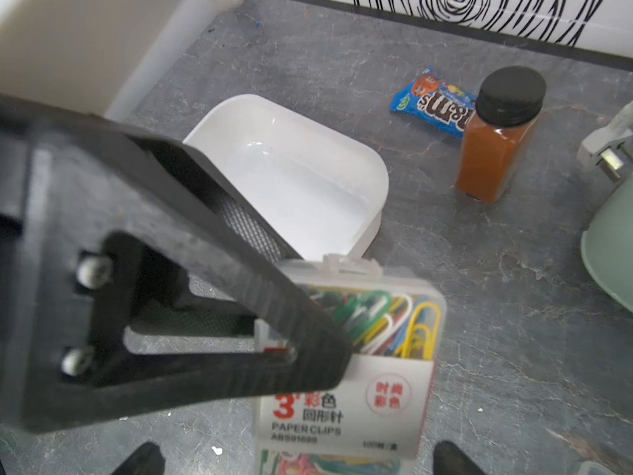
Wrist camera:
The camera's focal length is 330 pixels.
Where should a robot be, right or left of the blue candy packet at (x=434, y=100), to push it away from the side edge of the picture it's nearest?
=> right
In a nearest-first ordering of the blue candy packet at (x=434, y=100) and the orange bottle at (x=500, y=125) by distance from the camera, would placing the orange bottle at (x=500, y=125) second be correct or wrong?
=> wrong
